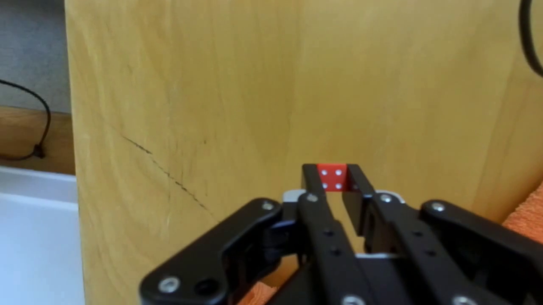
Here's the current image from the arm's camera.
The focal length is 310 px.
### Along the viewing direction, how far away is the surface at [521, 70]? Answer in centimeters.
18.0 cm

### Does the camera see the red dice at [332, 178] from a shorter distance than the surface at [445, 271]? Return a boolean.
False

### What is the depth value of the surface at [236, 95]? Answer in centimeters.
19.6 cm

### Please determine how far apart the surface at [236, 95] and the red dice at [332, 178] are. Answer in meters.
0.081 m

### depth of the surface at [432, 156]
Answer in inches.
7.7 in

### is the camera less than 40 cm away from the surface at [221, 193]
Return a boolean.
True

